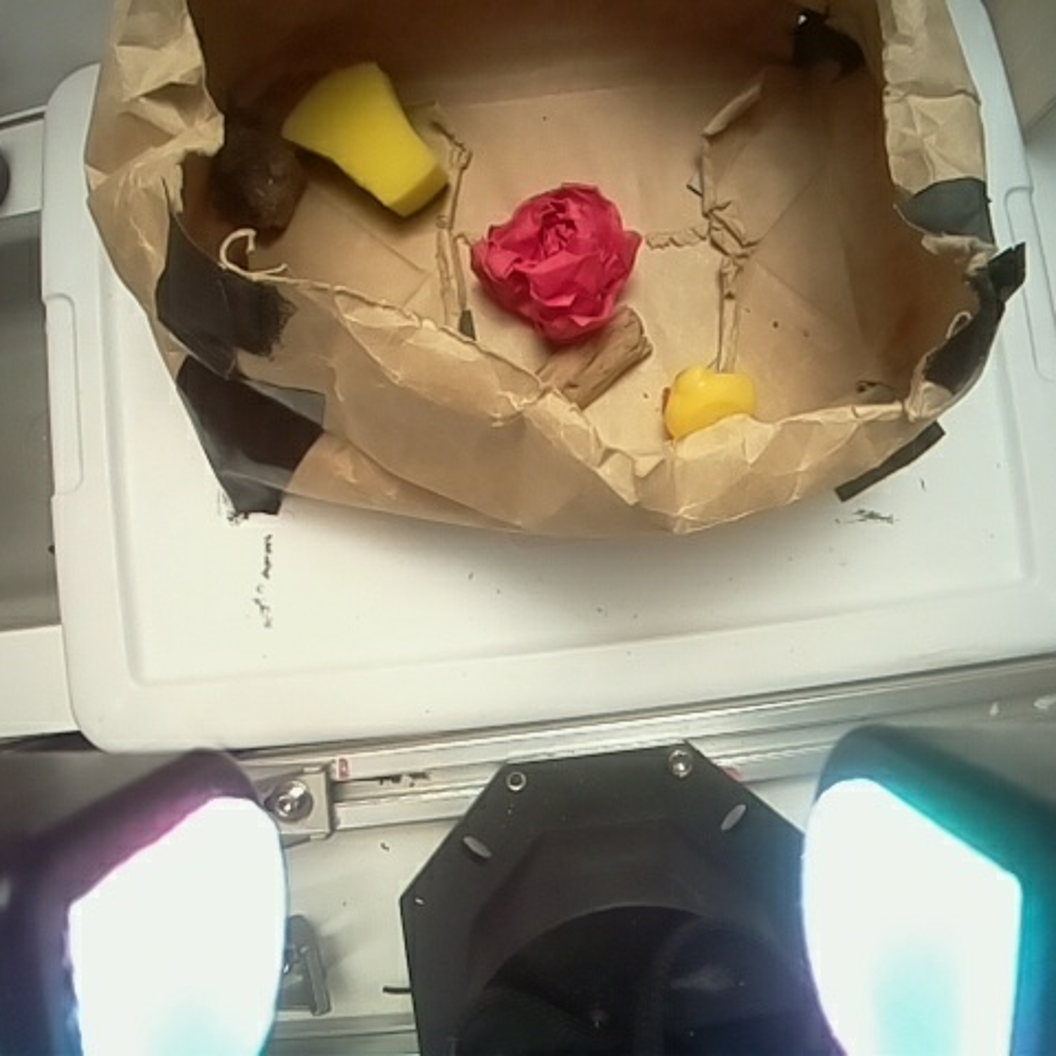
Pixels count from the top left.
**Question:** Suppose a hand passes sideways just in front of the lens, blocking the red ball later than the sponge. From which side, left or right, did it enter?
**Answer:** Left.

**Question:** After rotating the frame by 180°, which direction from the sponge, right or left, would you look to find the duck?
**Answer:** Left.

